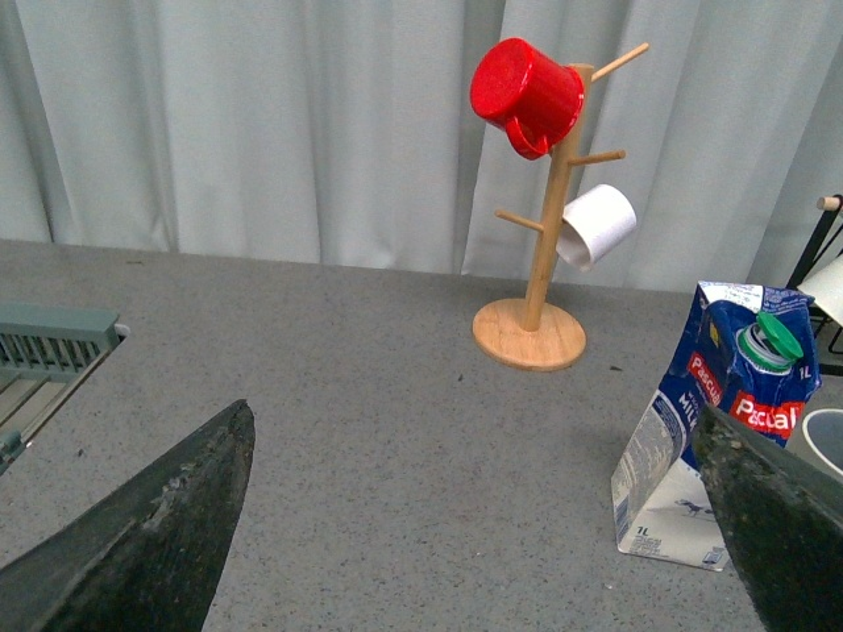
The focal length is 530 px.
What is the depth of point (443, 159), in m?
0.64
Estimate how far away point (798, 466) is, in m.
0.08
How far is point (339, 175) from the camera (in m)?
0.67
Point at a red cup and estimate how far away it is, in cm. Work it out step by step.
Pixel: (528, 95)
Edge pixels: (486, 54), (569, 132)
Apparent size = √((569 − 486)² + (132 − 54)²) = 114 px
True size ≈ 9.3 cm
Distance = focal length × true size ÷ apparent size = 530 × 9.3 ÷ 114 = 43.2 cm
